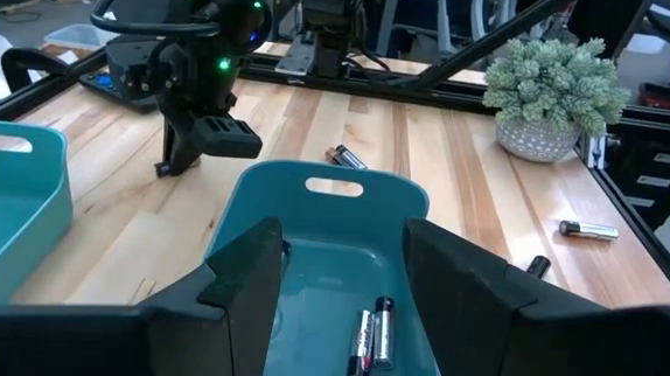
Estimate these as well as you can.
the black-and-copper battery at <574, 229> lateral displacement from the gripper axis: Right: 10 in
the teal bin at <0, 189> lateral displacement from the gripper axis: Left: 12 in
the black-and-copper battery at <574, 229> along-axis distance ahead of gripper: 9 in
fingertips to the teal bin at <0, 189> along approach axis: 9 in
